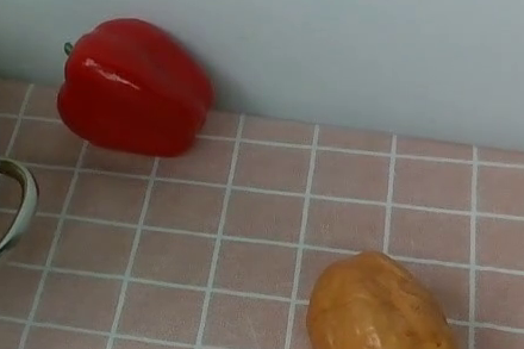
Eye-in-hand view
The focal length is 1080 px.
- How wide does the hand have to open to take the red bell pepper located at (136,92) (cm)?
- 9.3 cm
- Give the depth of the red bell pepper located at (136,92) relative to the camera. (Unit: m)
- 0.639 m
